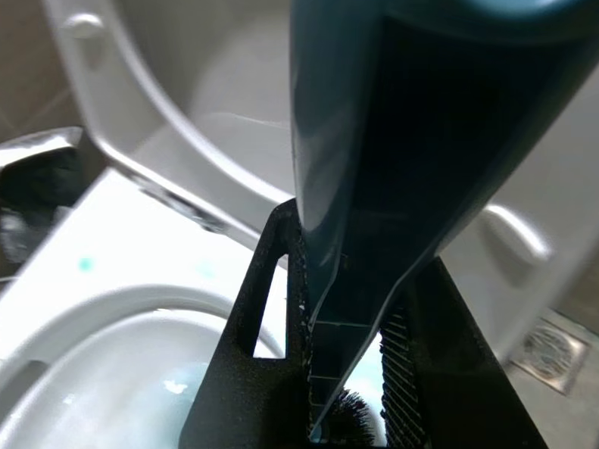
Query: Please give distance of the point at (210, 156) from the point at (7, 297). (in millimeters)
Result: Around 251mm.
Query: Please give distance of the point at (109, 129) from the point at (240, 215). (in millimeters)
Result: Around 144mm.
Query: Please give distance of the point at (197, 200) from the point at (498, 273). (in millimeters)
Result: Around 260mm.
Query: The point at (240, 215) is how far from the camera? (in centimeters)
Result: It's 41.1cm away.
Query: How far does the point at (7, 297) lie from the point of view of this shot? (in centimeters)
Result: It's about 44.0cm away.
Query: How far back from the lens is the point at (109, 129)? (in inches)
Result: It's roughly 17.1in from the lens.
